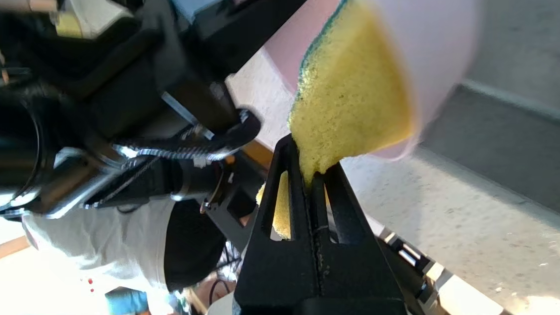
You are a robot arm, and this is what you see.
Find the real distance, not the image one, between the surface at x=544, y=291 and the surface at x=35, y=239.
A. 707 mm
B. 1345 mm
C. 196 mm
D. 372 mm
B
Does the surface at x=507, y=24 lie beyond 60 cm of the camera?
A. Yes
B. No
B
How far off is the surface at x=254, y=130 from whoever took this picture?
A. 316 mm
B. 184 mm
B
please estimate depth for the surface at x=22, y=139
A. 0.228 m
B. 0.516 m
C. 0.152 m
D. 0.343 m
C
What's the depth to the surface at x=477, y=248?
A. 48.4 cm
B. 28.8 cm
B
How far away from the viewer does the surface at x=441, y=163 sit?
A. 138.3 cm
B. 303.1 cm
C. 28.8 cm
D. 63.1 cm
C
